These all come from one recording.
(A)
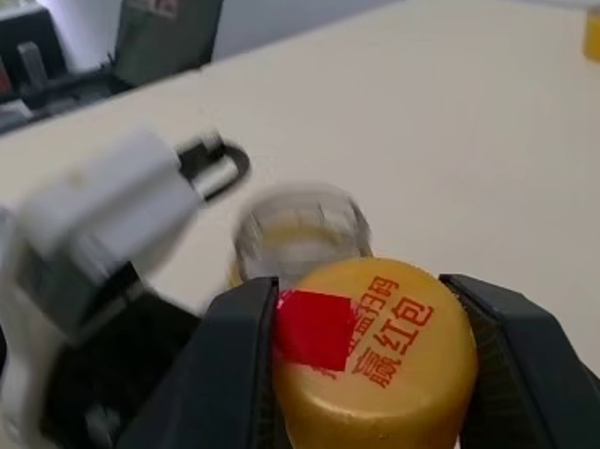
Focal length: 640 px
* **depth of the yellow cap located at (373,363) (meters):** 0.08
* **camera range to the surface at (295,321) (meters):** 0.09
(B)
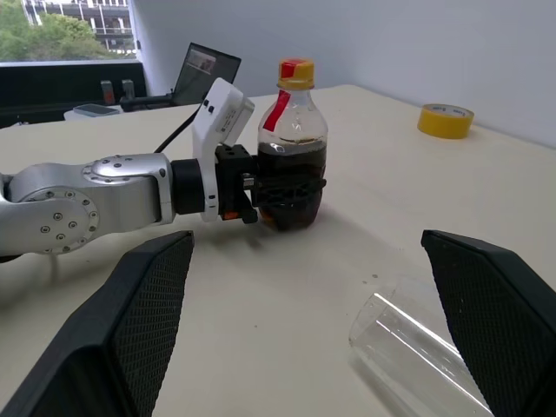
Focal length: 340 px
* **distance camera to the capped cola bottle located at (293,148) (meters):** 0.30
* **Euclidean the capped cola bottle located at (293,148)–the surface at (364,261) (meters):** 0.12
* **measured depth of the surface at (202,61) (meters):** 0.92
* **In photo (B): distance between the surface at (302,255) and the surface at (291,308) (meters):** 0.06
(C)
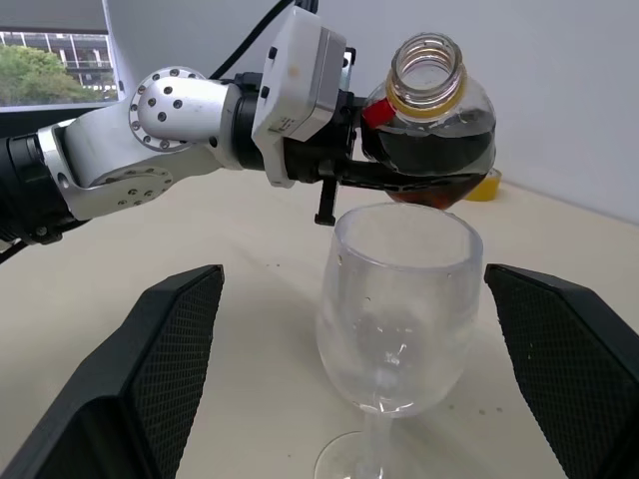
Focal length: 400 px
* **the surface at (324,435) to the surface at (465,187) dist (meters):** 0.18
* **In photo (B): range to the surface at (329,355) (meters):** 0.23
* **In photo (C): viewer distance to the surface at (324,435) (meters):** 0.26
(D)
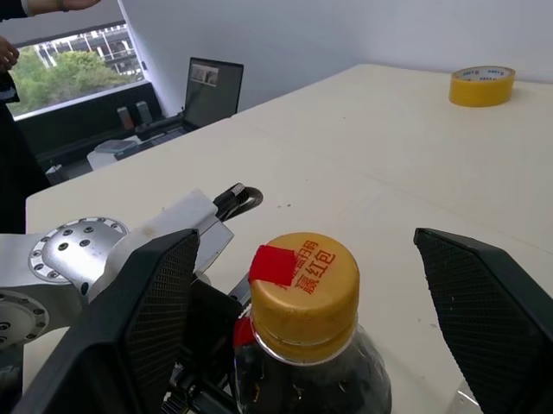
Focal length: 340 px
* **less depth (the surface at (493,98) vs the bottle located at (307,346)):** bottle located at (307,346)
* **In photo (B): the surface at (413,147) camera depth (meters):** 0.56
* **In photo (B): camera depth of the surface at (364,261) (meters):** 0.32
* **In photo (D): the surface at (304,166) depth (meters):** 0.46
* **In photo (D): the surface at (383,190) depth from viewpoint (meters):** 0.39
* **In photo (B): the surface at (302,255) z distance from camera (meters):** 0.32
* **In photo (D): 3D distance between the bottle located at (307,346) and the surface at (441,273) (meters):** 0.04
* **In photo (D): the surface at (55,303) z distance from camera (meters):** 0.20
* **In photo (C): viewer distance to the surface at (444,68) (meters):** 0.17
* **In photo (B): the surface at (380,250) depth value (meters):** 0.33
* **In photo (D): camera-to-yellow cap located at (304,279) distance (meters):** 0.08
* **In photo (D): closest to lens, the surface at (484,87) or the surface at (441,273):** surface at (441,273)
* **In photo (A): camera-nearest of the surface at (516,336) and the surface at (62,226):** surface at (516,336)
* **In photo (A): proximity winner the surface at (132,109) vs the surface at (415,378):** surface at (415,378)
